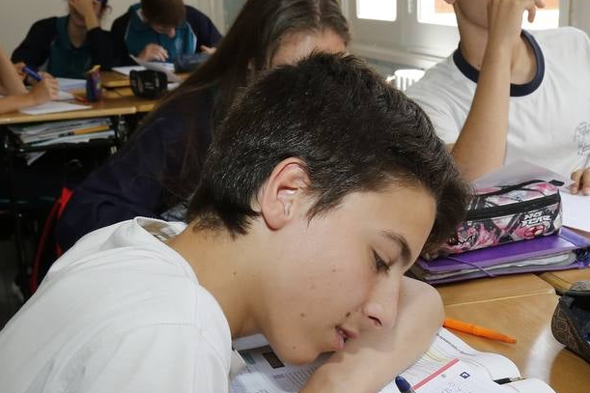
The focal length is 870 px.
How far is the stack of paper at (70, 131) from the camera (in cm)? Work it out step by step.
Opposite edges: (17, 137), (113, 129)
Physical size parallel to the image plane ≈ 38.1 cm
Apparent size = √((113 - 17)² + (137 - 129)²) = 96 px
Depth = focal length × physical size / apparent size = 870 × 38.1 / 96 = 345.3 cm
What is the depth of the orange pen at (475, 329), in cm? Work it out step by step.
Opposite edges: (443, 323), (516, 342)
Physical size parallel to the image plane ≈ 10.8 cm
Apparent size = √((516 - 443)² + (342 - 323)²) = 75 px
Depth = focal length × physical size / apparent size = 870 × 10.8 / 75 = 125.3 cm
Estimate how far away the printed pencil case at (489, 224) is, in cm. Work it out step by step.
Opposite edges: (431, 254), (559, 228)
Physical size parallel to the image plane ≈ 22.6 cm
Apparent size = √((559 - 431)² + (254 - 228)²) = 131 px
Depth = focal length × physical size / apparent size = 870 × 22.6 / 131 = 150.1 cm
